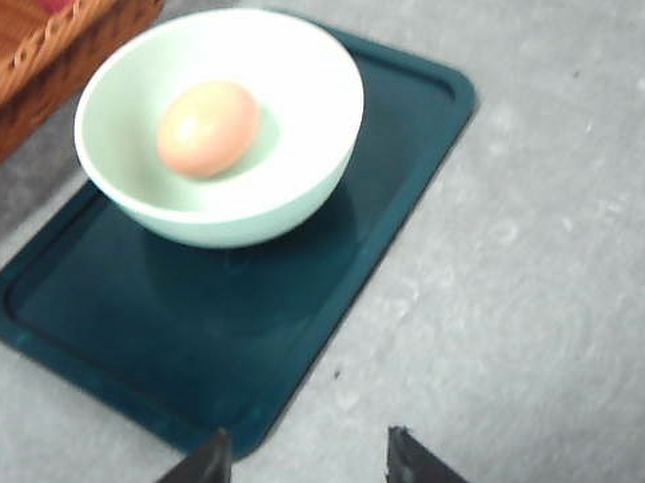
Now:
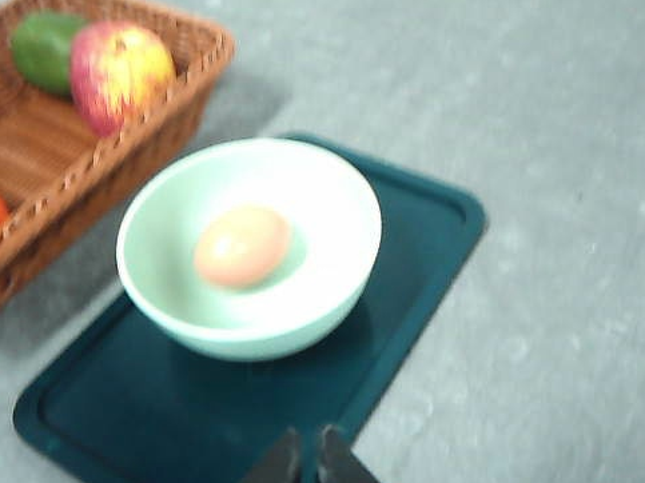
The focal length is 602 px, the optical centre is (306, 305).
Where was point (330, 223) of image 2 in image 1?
[309, 100]
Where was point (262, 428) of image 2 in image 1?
[242, 318]
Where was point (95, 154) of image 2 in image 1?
[46, 29]
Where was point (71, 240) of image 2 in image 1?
[30, 128]
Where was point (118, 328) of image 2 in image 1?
[84, 220]
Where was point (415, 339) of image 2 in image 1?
[401, 224]
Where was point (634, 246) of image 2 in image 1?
[632, 123]
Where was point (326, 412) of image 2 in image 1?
[308, 300]
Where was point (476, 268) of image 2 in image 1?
[465, 150]
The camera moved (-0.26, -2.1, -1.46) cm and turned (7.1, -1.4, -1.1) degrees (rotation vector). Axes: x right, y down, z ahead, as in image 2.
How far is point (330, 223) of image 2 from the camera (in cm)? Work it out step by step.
Same point in image 1: (309, 100)
Lens distortion: small
Without the rotation = (309, 100) rotated by (-7.1, 1.4, 1.1) degrees = (326, 180)
Disparity in y = 180 - 223 = -43 px
Pixels from centre = 180 - 305 = -125 px
Depth = (focal length × move down - pixels from centre × move ahead) / disparity = (602 × (-2.1) - (-125) × (-1.46)) / (-43) = (-1264.2 - 182.5) / (-43) = -1446.7 / (-43) = 33.6 cm
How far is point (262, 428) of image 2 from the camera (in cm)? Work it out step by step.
Same point in image 1: (242, 318)
Lens distortion: small
Without the rotation = (242, 318) rotated by (-7.1, 1.4, 1.1) degrees = (255, 392)
Disparity in y = 392 - 428 = -36 px
Pixels from centre = 392 - 305 = 87 px
Depth = (focal length × move down - pixels from centre × move ahead) / disparity = (602 × (-2.1) - 87 × (-1.46)) / (-36) = (-1264.2 - (-127.02)) / (-36) = -1137.18 / (-36) = 31.6 cm
